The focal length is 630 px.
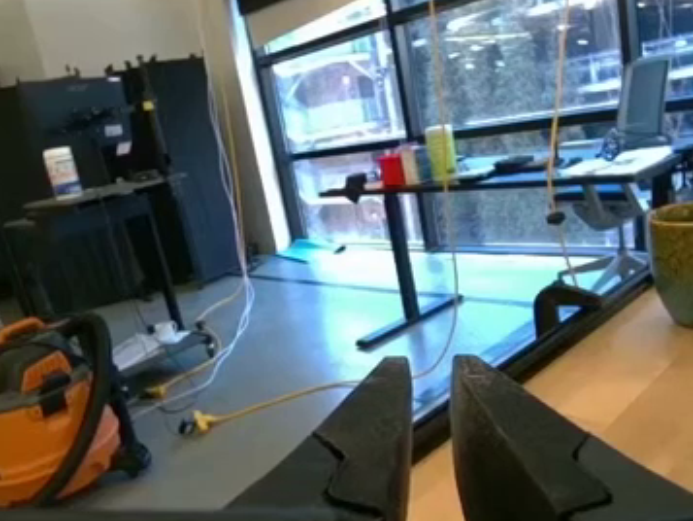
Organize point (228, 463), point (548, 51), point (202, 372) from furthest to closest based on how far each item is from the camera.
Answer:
point (548, 51)
point (202, 372)
point (228, 463)

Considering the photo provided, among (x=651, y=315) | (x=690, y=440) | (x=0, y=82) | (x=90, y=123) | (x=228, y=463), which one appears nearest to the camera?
(x=690, y=440)

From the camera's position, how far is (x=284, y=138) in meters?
4.800

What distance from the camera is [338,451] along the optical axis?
7.0cm

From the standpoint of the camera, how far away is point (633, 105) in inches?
106.01

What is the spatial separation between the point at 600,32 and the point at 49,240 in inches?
123.86

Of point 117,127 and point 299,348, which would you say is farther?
point 117,127

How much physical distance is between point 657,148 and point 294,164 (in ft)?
9.387

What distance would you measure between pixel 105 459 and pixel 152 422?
0.588 meters

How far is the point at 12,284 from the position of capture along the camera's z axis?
11.626 feet

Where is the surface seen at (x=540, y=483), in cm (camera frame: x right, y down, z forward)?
(2.0, 2.3, 6.2)

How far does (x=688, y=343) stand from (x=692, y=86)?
107.76 inches

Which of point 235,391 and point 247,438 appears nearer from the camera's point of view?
point 247,438

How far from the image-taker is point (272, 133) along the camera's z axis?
4818 mm

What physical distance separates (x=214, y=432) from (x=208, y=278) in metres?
2.316

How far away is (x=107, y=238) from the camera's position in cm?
378.2

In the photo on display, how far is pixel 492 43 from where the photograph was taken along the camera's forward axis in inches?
137.23

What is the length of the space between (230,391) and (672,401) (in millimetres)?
2203

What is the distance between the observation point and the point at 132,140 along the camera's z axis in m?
3.901

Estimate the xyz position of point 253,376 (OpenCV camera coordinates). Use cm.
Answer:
(-39.2, 49.1, 266.9)

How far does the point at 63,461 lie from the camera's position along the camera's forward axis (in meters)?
1.651

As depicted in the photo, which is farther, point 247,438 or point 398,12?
point 398,12

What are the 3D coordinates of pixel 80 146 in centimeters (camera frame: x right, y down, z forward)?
(-153.3, -65.4, 370.0)
